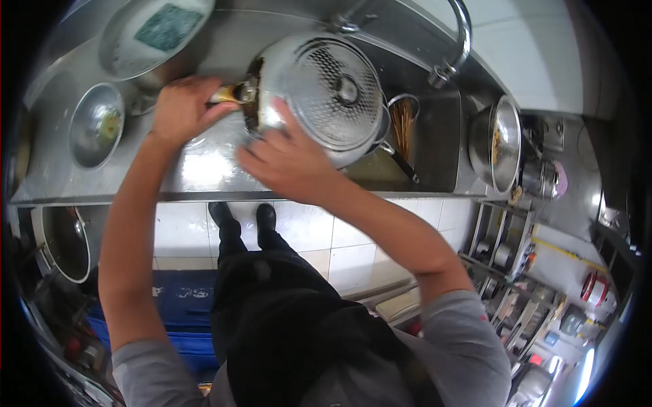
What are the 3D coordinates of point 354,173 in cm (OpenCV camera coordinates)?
(9.7, -9.7, 70.8)

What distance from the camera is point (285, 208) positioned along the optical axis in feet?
4.31

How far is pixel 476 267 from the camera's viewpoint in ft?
6.60

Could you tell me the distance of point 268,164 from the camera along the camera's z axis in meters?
0.26

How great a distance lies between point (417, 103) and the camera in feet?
2.15

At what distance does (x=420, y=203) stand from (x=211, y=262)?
1842 mm

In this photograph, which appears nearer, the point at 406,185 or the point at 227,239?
the point at 406,185

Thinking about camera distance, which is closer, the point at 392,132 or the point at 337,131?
the point at 337,131

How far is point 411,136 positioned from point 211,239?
1206mm

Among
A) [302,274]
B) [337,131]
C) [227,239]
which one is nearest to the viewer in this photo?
[337,131]

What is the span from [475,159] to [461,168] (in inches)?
2.33

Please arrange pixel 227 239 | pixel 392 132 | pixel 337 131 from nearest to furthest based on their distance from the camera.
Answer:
1. pixel 337 131
2. pixel 392 132
3. pixel 227 239

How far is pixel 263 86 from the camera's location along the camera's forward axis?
0.25 metres

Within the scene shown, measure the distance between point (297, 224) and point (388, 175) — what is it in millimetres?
791

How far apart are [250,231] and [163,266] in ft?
2.23

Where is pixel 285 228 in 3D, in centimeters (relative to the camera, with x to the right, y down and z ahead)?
(-25.8, 17.1, 131.6)

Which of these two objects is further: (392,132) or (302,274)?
(392,132)

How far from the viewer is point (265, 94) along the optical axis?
0.25m

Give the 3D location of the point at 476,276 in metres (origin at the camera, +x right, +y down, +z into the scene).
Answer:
(1.893, 0.937, 1.995)

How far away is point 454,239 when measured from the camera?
223.7 cm

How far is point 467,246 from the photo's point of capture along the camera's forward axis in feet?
7.46

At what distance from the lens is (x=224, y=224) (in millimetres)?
1033

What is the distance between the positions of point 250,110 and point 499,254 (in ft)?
9.47
